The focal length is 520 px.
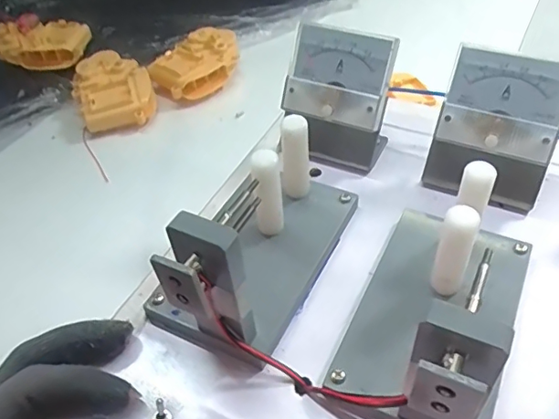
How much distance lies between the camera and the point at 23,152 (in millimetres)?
483

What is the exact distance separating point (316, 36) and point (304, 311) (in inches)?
6.53

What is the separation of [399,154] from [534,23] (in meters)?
0.38

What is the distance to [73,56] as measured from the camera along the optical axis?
0.53 meters

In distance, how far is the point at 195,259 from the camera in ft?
0.65

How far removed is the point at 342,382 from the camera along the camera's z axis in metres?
0.23

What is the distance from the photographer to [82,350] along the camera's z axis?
0.790ft

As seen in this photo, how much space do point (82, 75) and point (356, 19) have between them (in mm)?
338

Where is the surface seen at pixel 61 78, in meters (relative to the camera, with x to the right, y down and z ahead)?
(-0.215, -0.130, 0.511)

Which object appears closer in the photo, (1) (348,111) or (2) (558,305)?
(2) (558,305)

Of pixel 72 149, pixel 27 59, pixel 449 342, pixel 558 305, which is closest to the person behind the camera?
pixel 449 342

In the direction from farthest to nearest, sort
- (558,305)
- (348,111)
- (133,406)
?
(348,111), (558,305), (133,406)

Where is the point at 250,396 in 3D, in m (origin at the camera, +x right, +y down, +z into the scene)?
(-0.013, 0.085, 0.235)

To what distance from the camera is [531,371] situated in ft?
0.77

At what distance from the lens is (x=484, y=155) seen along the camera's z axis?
11.63 inches

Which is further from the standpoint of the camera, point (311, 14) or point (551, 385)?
point (311, 14)

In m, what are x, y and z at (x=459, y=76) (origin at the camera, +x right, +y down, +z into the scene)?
(0.103, -0.076, 0.296)

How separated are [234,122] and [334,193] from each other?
0.713ft

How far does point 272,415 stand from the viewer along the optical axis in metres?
0.23

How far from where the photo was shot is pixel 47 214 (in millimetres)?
504

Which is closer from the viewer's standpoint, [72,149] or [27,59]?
[72,149]

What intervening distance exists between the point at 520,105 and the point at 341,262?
13.2 cm

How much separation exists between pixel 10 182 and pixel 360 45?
1.134 feet
